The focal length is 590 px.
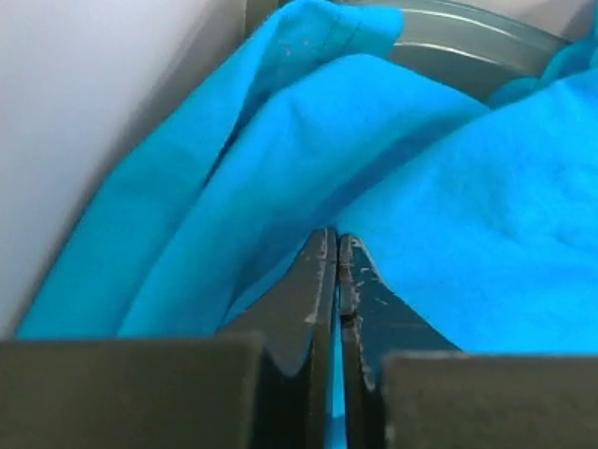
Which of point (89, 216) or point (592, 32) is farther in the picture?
point (592, 32)

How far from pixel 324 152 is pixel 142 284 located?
0.05 m

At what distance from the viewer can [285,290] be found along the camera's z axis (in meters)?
0.10

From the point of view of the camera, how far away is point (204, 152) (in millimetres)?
141

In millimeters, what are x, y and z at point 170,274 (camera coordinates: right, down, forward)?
(-28, 11, 135)

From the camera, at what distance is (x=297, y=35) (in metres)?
0.15

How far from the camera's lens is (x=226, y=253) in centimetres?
14.1

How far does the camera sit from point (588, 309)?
16.3cm

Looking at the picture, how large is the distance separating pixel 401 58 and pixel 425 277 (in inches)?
2.94

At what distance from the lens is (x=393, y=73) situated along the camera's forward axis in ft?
0.49

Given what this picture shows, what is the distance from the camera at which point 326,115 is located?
147 millimetres

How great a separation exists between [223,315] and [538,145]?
88 mm

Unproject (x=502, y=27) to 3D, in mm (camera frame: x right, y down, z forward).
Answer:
(65, -63, 180)

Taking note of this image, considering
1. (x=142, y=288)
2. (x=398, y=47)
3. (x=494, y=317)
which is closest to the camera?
(x=142, y=288)

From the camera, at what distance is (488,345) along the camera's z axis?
15.8 centimetres

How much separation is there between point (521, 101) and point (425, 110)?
25 millimetres

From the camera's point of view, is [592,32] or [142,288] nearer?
[142,288]

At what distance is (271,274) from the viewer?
0.475ft

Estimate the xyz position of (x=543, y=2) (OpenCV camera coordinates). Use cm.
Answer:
(8.0, -7.3, 18.1)

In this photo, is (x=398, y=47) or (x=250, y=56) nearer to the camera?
(x=250, y=56)

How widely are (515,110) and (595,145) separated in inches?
0.87

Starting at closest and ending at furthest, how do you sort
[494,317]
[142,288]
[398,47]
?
[142,288] → [494,317] → [398,47]

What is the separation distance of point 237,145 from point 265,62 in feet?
0.08
